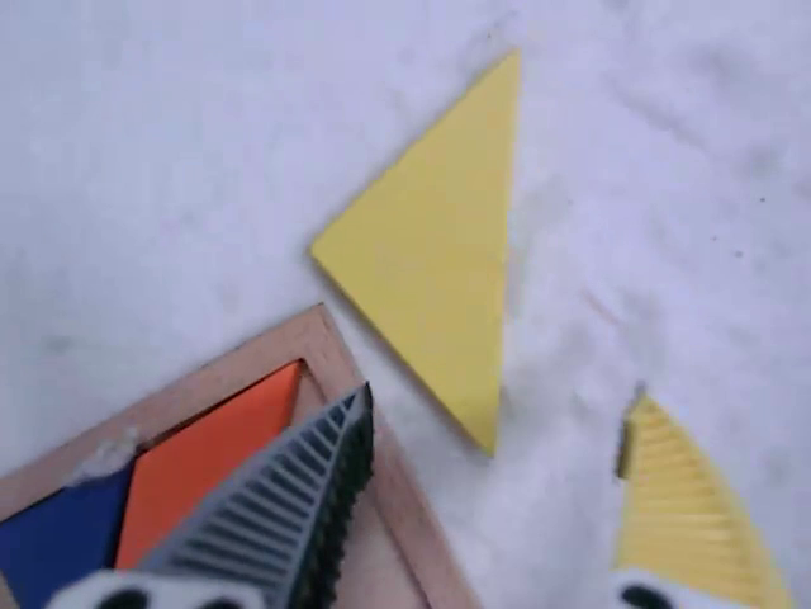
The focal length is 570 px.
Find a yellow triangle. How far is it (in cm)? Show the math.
Position in the image: (415, 250)
Edges: (315, 242), (506, 253)
Span in the image = √((506 - 315)² + (253 - 242)²) = 191 px
True span ≈ 4.9 cm
Depth = focal length × true span / span in the image = 570 × 4.9 / 191 = 14.6 cm
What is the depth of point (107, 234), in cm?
15.3
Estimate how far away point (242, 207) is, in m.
0.149
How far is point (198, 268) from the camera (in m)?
0.152
